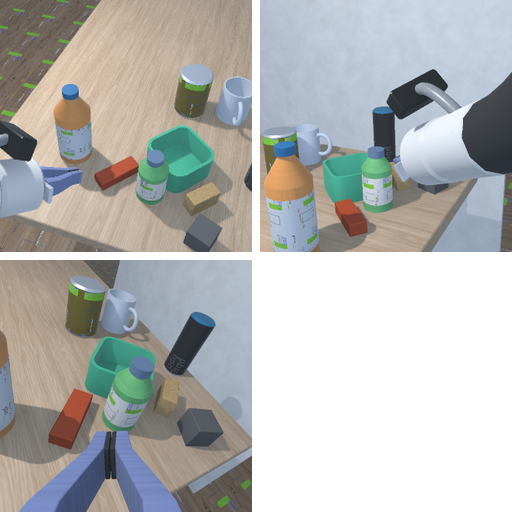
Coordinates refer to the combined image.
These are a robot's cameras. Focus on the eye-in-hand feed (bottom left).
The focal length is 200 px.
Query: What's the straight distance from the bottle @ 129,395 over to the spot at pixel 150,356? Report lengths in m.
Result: 0.159
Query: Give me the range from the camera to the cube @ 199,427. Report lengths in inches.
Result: 11.8
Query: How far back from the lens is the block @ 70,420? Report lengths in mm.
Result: 267
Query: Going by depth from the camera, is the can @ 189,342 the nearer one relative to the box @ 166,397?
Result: no
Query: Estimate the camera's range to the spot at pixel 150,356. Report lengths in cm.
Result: 38.7
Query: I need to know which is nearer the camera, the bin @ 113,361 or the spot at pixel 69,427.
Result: spot at pixel 69,427
